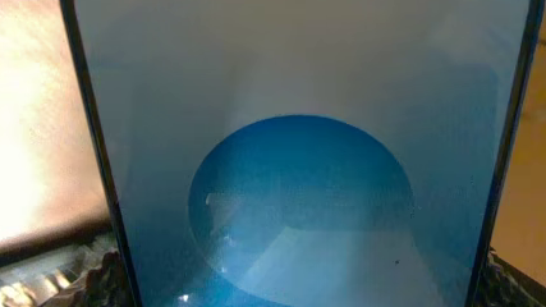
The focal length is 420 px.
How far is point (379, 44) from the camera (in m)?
0.068
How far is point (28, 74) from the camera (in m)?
0.243
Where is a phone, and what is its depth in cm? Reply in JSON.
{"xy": [301, 67], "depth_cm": 7.0}
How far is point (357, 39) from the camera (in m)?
0.067
